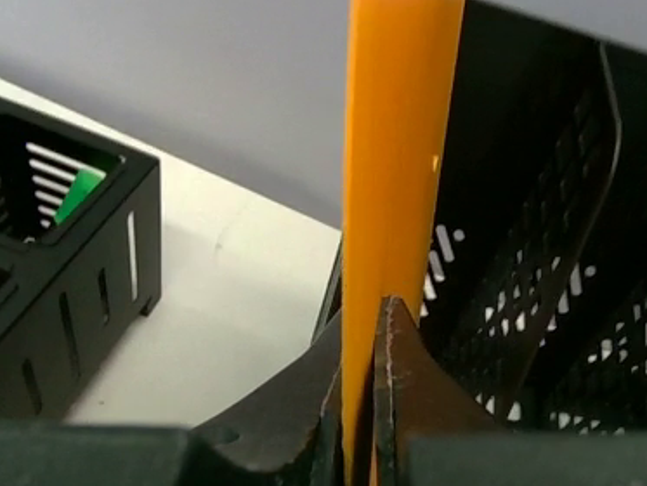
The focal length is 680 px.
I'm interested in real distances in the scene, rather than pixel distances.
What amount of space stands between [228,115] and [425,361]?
0.476m

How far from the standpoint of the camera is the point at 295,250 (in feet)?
1.782

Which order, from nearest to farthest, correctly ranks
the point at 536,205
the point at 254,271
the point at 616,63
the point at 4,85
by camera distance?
the point at 616,63
the point at 536,205
the point at 254,271
the point at 4,85

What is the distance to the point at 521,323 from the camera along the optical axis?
0.302 m

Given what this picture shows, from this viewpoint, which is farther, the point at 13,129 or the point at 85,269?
the point at 13,129

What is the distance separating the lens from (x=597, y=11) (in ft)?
1.245

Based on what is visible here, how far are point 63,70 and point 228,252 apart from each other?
0.224 meters

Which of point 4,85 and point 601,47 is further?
point 4,85

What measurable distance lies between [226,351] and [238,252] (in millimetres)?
89

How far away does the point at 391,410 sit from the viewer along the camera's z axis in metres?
0.087

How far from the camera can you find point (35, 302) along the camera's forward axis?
323 millimetres

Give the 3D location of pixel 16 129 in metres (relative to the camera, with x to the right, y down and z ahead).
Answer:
(-0.172, -0.064, 0.403)

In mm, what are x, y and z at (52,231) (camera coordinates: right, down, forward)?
(-131, -6, 347)

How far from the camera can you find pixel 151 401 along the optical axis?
0.438 meters

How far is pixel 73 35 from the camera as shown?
1.865 ft

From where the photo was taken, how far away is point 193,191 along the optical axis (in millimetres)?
566

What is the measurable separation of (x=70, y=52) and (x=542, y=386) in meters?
0.458

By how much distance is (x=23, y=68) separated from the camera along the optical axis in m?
0.619

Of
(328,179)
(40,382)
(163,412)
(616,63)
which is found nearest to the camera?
(616,63)

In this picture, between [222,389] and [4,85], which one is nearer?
[222,389]

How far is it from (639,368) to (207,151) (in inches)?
15.38

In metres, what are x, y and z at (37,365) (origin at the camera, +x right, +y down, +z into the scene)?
(-0.138, 0.059, 0.346)

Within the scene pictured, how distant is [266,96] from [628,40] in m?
0.266
